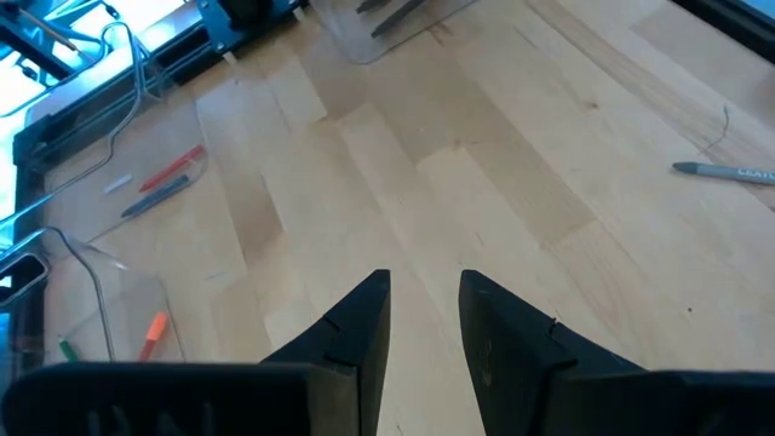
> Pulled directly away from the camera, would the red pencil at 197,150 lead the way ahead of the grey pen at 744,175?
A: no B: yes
B: yes
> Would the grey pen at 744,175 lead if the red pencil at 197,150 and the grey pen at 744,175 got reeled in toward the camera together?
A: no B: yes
B: yes
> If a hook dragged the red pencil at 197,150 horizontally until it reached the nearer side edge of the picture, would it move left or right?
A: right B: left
B: left
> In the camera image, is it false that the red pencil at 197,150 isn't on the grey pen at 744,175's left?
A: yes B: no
A: yes
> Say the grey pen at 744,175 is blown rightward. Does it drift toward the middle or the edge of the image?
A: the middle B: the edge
B: the edge
